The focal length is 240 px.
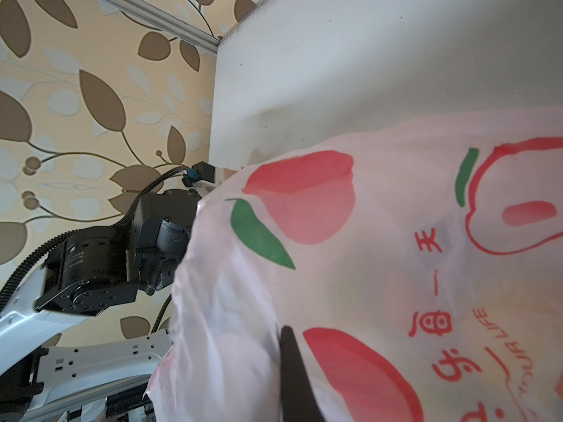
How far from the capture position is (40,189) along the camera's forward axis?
585 millimetres

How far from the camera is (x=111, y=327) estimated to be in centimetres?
73.8

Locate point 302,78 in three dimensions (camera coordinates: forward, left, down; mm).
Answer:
(403, -35, -211)

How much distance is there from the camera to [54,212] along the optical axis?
609 mm

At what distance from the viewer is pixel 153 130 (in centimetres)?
73.4

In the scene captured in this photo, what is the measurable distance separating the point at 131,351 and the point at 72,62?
0.68 metres

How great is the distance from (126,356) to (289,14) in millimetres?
657

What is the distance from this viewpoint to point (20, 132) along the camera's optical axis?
1.802ft

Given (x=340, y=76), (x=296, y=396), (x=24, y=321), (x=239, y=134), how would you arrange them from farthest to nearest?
1. (x=239, y=134)
2. (x=340, y=76)
3. (x=24, y=321)
4. (x=296, y=396)

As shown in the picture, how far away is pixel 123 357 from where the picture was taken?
0.41 m

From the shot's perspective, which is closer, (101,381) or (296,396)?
(296,396)

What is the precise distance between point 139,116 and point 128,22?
23.8 cm

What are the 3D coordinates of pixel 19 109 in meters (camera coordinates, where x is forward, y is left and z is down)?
(0.544, 0.630, -0.227)

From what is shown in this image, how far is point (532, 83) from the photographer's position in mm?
199

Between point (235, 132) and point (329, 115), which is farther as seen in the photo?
point (235, 132)

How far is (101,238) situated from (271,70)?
40.9cm

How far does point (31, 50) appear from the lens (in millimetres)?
543

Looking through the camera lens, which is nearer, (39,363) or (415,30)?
(415,30)

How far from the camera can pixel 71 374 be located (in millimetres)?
363

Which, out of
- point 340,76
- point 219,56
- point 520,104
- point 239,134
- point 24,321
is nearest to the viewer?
point 520,104

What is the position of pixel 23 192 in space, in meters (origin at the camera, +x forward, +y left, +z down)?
(0.567, 0.645, -0.042)

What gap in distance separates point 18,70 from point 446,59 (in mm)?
858

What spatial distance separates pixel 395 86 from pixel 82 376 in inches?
23.59
